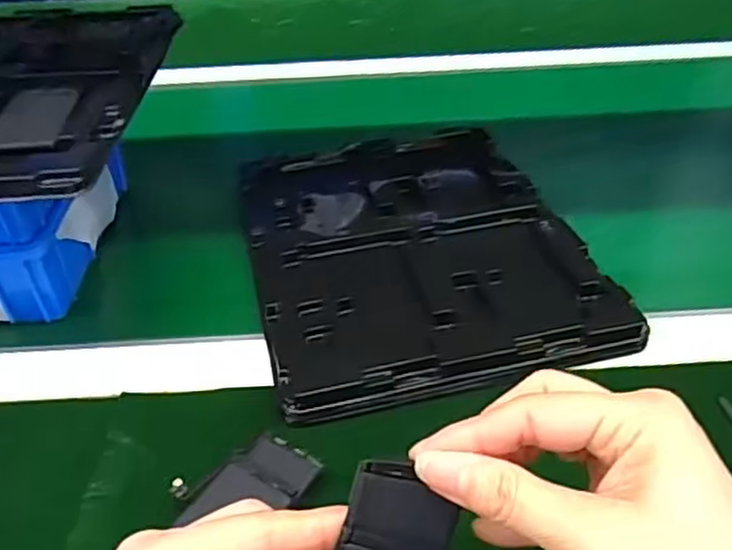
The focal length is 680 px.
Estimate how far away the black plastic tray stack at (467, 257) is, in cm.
48.1
